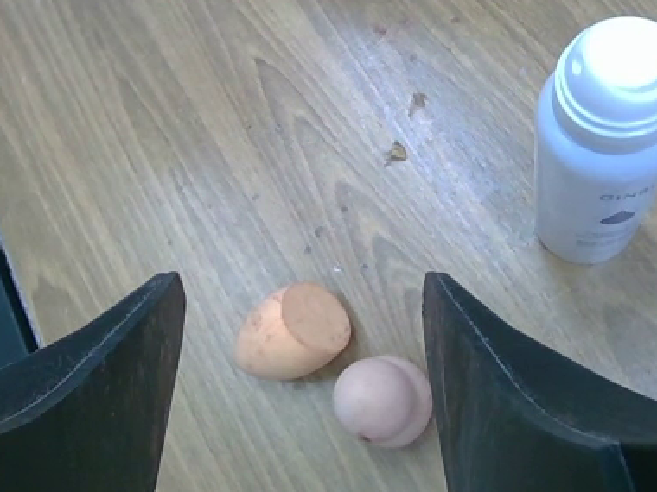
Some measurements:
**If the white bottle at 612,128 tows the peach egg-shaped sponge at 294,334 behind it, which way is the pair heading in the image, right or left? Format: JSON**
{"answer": "right"}

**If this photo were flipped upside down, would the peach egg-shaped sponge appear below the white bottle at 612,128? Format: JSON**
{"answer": "no"}

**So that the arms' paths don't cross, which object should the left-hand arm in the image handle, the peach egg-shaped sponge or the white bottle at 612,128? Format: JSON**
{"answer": "the peach egg-shaped sponge"}

